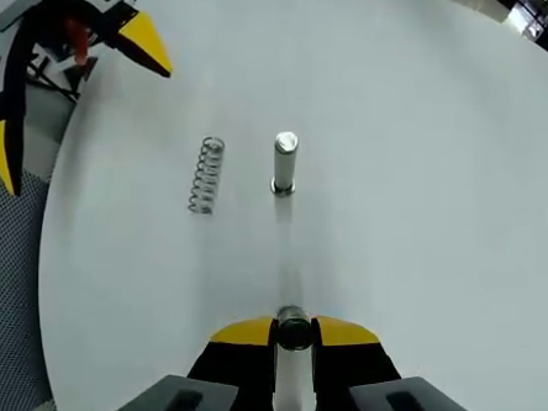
Query: i need the depth for the spot at pixel (305, 152)
[centimeters]
Result: 18.5
Query: In this picture, how far from the camera is the spot at pixel (99, 74)? [centimeters]
Result: 22.1
Query: In terms of distance to the camera, which is greater: the spot at pixel (307, 21) or the spot at pixel (151, 193)?
Result: spot at pixel (307, 21)
Query: What is the distance between the camera and the spot at pixel (75, 130)? [centimeters]
Result: 19.7
Query: How far away does the spot at pixel (396, 224) sit from the point where this was shot? [centimeters]
Result: 16.8
Query: the spot at pixel (375, 163) further than 8 centimeters from cam
Reply YES or NO.
Result: YES.
